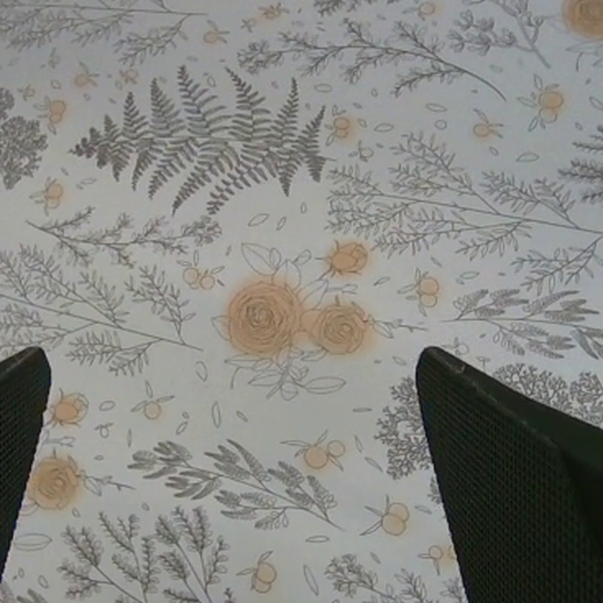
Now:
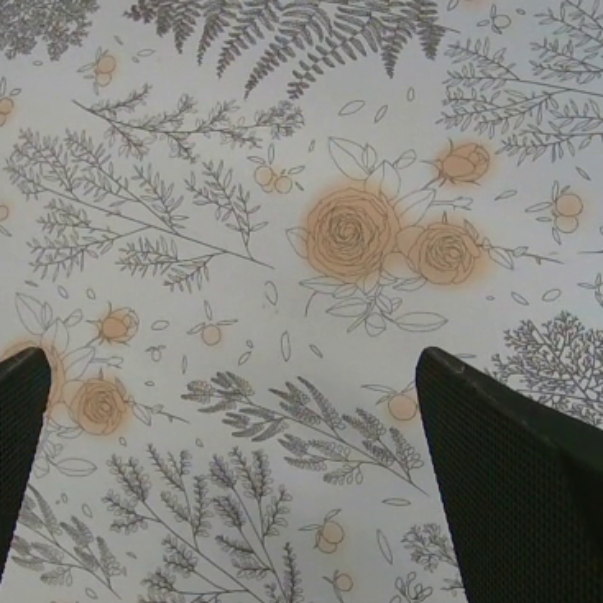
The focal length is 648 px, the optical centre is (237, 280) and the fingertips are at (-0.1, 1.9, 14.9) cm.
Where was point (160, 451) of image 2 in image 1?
[110, 517]
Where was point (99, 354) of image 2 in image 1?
[52, 435]
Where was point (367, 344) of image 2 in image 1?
[283, 407]
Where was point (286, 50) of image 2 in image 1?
[204, 177]
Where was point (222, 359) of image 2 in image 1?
[162, 430]
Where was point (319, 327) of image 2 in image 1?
[243, 396]
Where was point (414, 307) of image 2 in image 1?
[319, 374]
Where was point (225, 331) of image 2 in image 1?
[164, 406]
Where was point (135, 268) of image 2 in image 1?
[83, 358]
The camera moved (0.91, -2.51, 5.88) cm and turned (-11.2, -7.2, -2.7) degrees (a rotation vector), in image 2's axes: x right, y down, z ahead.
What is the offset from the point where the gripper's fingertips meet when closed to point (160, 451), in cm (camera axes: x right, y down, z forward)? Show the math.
Same point in image 1: (110, 517)
Lens distortion: small
Corrected for the turn = (110, 517) rotated by (11.2, 7.2, 2.7) degrees = (190, 375)
Disparity in y = 375 - 451 = -76 px
Pixels from centre = 375 - 280 = 95 px
Depth = (focal length * move down - pixels from centre * move ahead) / disparity = (648 * (-2.51) - 95 * 5.88) / (-76) = (-1626.48 - 558.6) / (-76) = -2185.08 / (-76) = 28.8 cm
Right of the camera = (x - centre x) * depth / focal length = (160 - 237) * 28.8 / 648 = -3.4 cm
Down from the camera = (y - centre y) * depth / focal length = (451 - 280) * 28.8 / 648 = 7.6 cm
Offset = (right, down, depth) - fingertips = (-3.4, 7.6, 28.8) - (-0.1, 1.9, 14.9) = (-3.3, 5.7, 13.9) cm
Between the fingers? no
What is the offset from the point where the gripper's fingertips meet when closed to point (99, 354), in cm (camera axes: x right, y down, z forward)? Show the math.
Same point in image 1: (52, 435)
Lens distortion: small
Corrected for the turn = (52, 435) rotated by (11.2, 7.2, 2.7) degrees = (137, 297)
Disparity in y = 297 - 354 = -57 px
Pixels from centre = 297 - 280 = 17 px
Depth = (focal length * move down - pixels from centre * move ahead) / disparity = (648 * (-2.51) - 17 * 5.88) / (-57) = (-1626.48 - 99.96) / (-57) = -1726.44 / (-57) = 30.3 cm
Right of the camera = (x - centre x) * depth / focal length = (99 - 237) * 30.3 / 648 = -6.5 cm
Down from the camera = (y - centre y) * depth / focal length = (354 - 280) * 30.3 / 648 = 3.5 cm
Offset = (right, down, depth) - fingertips = (-6.5, 3.5, 30.3) - (-0.1, 1.9, 14.9) = (-6.4, 1.6, 15.4) cm
Between the fingers? no
